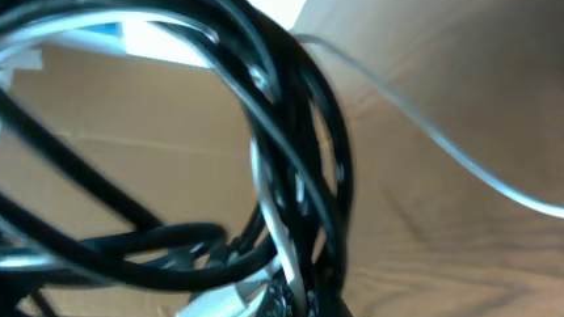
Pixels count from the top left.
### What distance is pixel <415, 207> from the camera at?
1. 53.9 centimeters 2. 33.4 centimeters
2. 33.4 centimeters

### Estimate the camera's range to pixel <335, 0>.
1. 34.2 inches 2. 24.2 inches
2. 24.2 inches

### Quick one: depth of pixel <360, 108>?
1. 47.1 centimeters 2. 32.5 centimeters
1. 47.1 centimeters

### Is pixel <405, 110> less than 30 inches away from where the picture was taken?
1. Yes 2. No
1. Yes

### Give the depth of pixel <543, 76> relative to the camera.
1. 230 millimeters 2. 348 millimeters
1. 230 millimeters

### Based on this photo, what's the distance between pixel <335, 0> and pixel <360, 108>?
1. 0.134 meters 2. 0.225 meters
2. 0.225 meters

